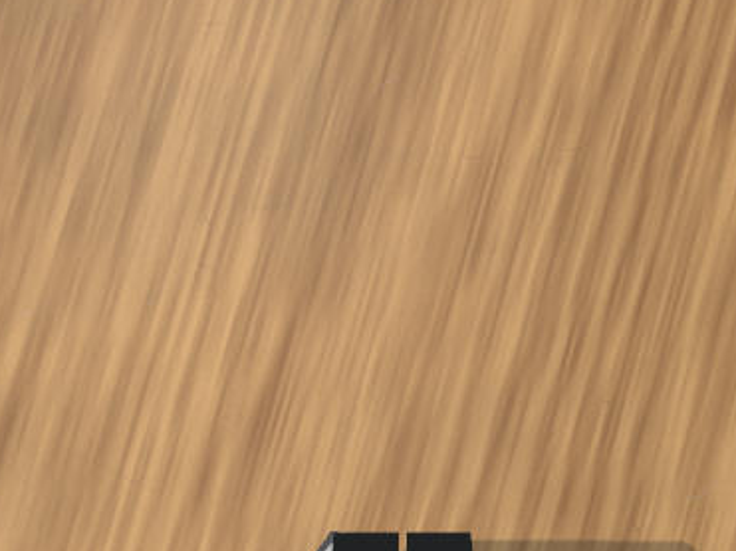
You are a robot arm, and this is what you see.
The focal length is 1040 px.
**Question:** What's the camera's distance to point column 147, row 100?
**Answer:** About 259 mm.

**Question:** Tell me the distance from the camera to point column 413, row 209.
**Answer:** About 260 mm.

**Question:** Give me the depth of point column 467, row 72.
**Answer:** About 261 mm.

**Question:** the depth at point column 141, row 143?
**Answer:** About 259 mm.

**Question:** So how far away from us is point column 237, row 506 in this picture?
**Answer:** About 258 mm.

**Question:** How far apart, point to point, are point column 237, row 506 and point column 147, row 100?
**Answer:** About 103 mm.

